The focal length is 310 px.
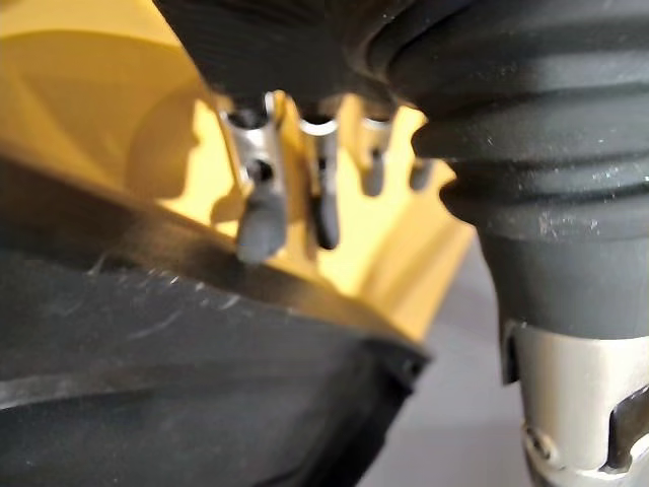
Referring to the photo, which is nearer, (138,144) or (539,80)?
(539,80)

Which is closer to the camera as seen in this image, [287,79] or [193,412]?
[287,79]

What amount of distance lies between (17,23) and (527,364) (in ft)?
0.553

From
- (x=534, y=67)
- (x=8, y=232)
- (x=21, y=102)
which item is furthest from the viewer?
(x=21, y=102)

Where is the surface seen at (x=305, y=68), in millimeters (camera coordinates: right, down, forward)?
(-7, -50, 84)

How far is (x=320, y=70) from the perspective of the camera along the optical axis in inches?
3.33

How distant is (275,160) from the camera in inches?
4.08

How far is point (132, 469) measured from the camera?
0.109 metres

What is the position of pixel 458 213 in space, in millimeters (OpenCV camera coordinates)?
(27, -9, 66)

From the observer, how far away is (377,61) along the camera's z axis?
0.064 metres

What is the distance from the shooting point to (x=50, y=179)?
97 millimetres

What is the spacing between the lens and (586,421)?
0.057 meters

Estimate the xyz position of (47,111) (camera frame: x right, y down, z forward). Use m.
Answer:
(-0.093, -0.046, 0.099)

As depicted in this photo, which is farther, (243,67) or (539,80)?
(243,67)

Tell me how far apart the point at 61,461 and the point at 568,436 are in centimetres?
13.6

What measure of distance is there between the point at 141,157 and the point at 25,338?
0.231 ft

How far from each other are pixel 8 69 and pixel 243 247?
92 millimetres

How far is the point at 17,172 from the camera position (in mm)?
88

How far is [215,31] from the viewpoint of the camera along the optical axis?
6.8cm

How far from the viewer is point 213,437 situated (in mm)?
129

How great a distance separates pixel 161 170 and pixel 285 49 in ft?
0.243

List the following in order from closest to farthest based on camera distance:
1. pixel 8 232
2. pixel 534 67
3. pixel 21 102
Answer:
pixel 534 67 → pixel 8 232 → pixel 21 102
